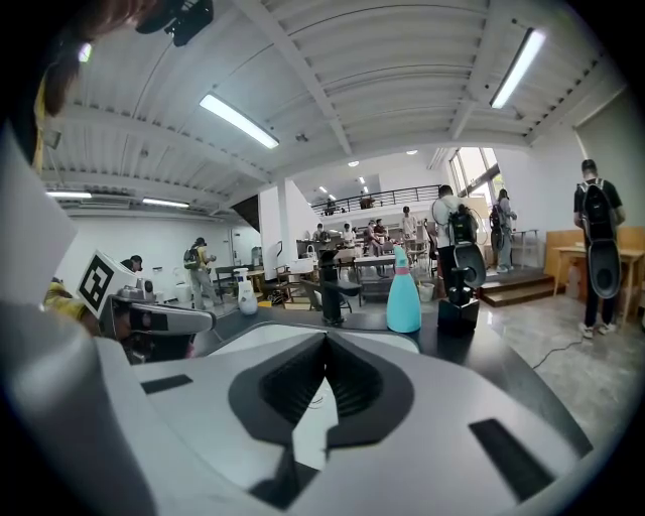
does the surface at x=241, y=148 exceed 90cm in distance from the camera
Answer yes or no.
yes

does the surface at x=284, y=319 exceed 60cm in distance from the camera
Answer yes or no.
no

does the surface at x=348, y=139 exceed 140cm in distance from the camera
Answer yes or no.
yes

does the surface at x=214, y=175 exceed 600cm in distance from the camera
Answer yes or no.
no

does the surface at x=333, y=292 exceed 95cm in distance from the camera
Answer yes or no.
no

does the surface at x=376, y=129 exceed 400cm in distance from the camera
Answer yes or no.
no

